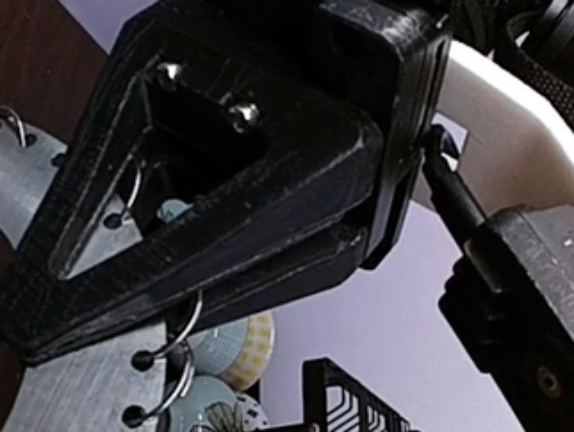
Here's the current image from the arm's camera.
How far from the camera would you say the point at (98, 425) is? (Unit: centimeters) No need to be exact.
Estimated at 10 cm.
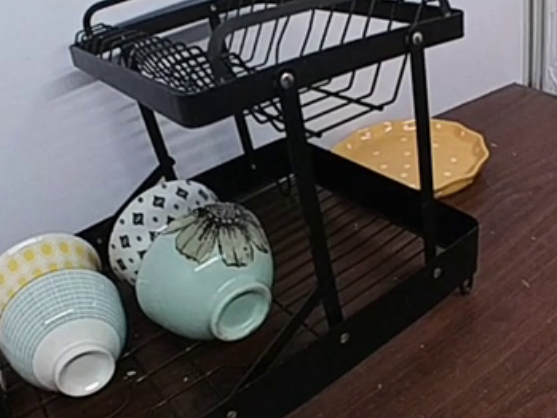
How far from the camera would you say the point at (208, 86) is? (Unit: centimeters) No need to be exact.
Estimated at 25 cm.
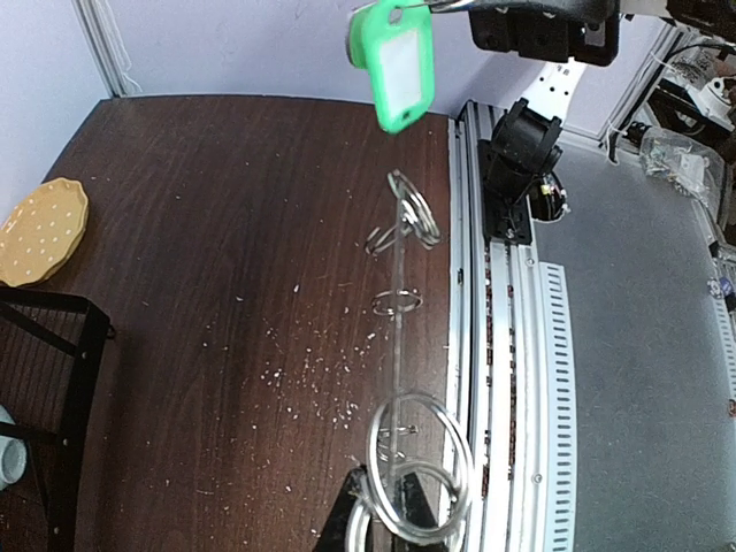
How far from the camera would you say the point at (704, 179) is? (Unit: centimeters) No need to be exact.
Estimated at 59 cm.
